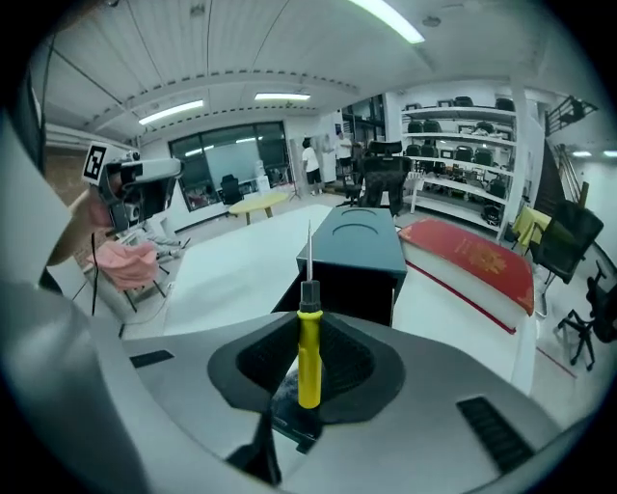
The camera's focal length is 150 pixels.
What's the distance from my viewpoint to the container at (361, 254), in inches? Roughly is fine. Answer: 8
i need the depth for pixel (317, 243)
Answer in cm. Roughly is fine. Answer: 24
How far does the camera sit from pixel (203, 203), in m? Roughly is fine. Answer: 3.72
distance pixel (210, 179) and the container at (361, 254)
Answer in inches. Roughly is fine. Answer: 194
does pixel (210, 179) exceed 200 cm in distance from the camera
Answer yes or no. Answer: Yes
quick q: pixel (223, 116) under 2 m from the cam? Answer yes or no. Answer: No
